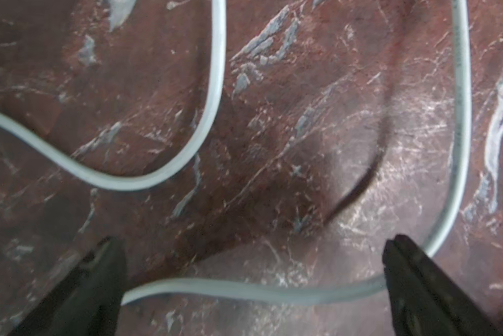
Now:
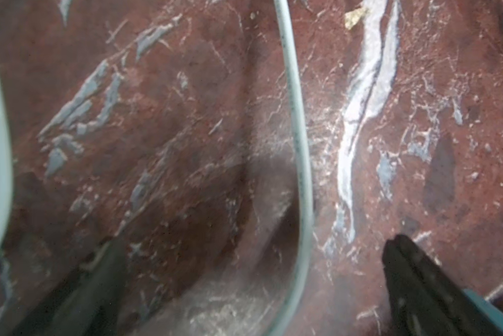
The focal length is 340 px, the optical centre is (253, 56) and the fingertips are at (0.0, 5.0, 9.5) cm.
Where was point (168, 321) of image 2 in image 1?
[314, 238]
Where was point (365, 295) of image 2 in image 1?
[500, 268]
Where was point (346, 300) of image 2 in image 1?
[480, 267]
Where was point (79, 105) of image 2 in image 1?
[263, 40]
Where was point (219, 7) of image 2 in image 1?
out of view
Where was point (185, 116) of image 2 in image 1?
[348, 64]
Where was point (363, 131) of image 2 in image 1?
out of view
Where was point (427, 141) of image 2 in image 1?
out of view
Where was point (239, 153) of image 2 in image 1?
[392, 106]
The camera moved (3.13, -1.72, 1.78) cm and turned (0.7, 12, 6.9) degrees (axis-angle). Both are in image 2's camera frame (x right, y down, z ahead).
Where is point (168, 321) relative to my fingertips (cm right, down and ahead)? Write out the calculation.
Match in image 1: (314, 238)
Lens distortion: small
Corrected for the turn = (314, 238) rotated by (-0.7, -12, -6.9) degrees = (264, 235)
Shift in x = 264 - 168 = 96 px
Pixels from centre = 264 - 253 = 11 px
Depth = (focal length * move right - pixels from centre * move ahead) / shift = (340 * 3.13 - 11 * 1.78) / 96 = (1064.2 - 19.58) / 96 = 1044.62 / 96 = 10.9 cm
Right of the camera ≈ -2.7 cm
Down from the camera ≈ 8.0 cm
From the fingertips = (right, down, depth) - fingertips = (-2.7, 8.0, 10.9) - (0.0, 5.0, 9.5) = (-2.7, 3.0, 1.4) cm
Would closing now pinch that exact spot? no
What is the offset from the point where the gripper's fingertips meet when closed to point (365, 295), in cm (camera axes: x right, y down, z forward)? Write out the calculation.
Match in image 1: (500, 268)
Lens distortion: small
Corrected for the turn = (500, 268) rotated by (-0.7, -12, -6.9) degrees = (426, 224)
Shift in y = 224 - 295 = -71 px
Pixels from centre = 224 - 56 = 168 px
Depth = (focal length * move down - pixels from centre * move ahead) / shift = (340 * (-1.72) - 168 * 1.78) / (-71) = (-584.8 - 299.04) / (-71) = -883.84 / (-71) = 12.4 cm
Right of the camera ≈ 4.1 cm
Down from the camera ≈ 8.1 cm
From the fingertips = (right, down, depth) - fingertips = (4.1, 8.1, 12.4) - (0.0, 5.0, 9.5) = (4.1, 3.1, 2.9) cm
Would closing now pinch that exact spot? no
